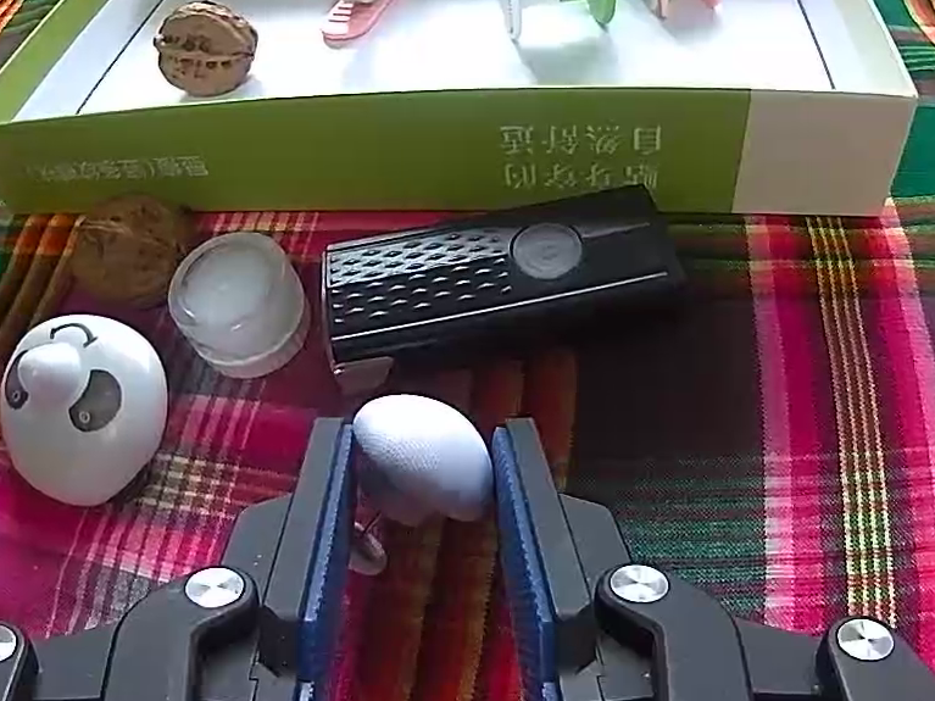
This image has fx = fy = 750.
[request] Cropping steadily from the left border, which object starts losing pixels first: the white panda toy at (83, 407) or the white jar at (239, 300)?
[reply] the white panda toy
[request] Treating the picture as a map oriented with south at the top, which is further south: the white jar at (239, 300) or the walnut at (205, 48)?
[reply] the walnut
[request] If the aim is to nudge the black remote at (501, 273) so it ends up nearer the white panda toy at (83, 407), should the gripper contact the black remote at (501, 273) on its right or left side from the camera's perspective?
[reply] right
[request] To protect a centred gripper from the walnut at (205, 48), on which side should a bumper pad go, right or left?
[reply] left
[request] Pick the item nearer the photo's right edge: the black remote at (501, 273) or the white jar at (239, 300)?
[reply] the black remote
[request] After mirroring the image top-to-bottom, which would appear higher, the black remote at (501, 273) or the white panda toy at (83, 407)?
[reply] the white panda toy
